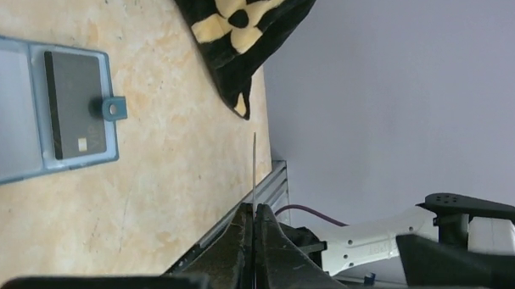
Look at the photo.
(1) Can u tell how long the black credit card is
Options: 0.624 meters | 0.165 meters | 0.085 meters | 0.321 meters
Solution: 0.085 meters
